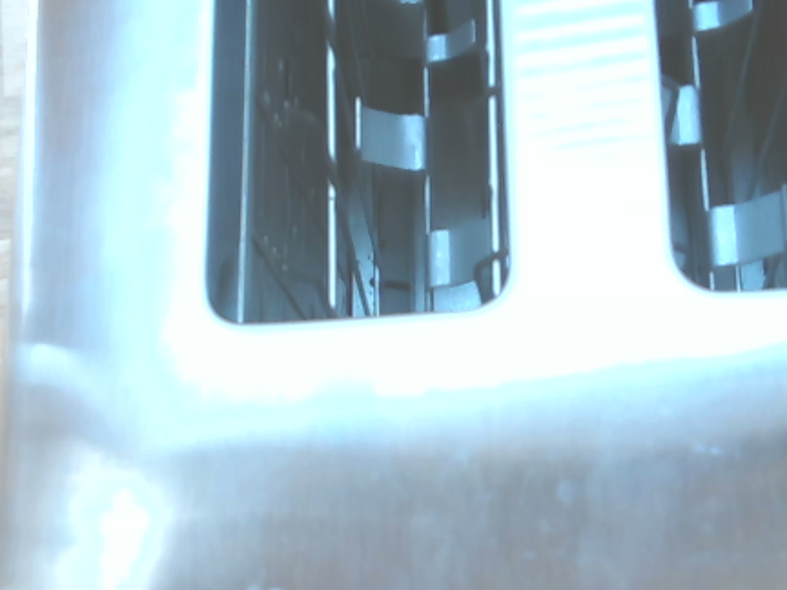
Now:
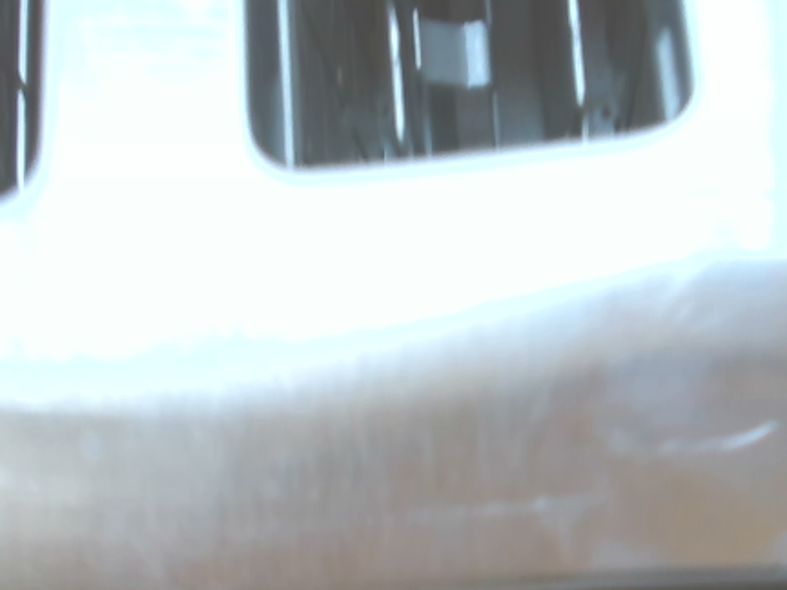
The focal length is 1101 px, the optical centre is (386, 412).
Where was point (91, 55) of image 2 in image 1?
[548, 203]
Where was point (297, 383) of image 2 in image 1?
[722, 452]
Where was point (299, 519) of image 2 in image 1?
[730, 552]
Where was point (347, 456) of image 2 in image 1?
[763, 507]
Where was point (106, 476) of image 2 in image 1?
[579, 513]
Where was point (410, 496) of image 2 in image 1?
out of view
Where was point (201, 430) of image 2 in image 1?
[650, 483]
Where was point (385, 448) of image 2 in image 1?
out of view
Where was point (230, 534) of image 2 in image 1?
[677, 560]
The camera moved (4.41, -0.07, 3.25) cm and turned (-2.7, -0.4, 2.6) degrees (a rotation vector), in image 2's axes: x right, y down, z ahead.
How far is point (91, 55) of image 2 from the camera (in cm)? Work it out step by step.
In image 1: (548, 203)
Lens distortion: small
Corrected for the turn = (548, 203) rotated by (2.7, 0.4, -2.6) degrees = (547, 141)
Shift in x = 547 - 91 = 456 px
Pixels from centre = 547 - 386 = 161 px
Depth = (focal length * move right - pixels from centre * move ahead) / shift = (1101 * 4.41 - 161 * 3.25) / 456 = (4855.41 - 523.25) / 456 = 4332.16 / 456 = 9.5 cm
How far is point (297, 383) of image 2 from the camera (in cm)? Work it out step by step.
In image 1: (722, 452)
Lens distortion: small
Corrected for the turn = (722, 452) rotated by (2.7, 0.4, -2.6) degrees = (731, 385)
Shift in x = 731 - 297 = 434 px
Pixels from centre = 731 - 386 = 345 px
Depth = (focal length * move right - pixels from centre * move ahead) / shift = (1101 * 4.41 - 345 * 3.25) / 434 = (4855.41 - 1121.25) / 434 = 3734.16 / 434 = 8.6 cm
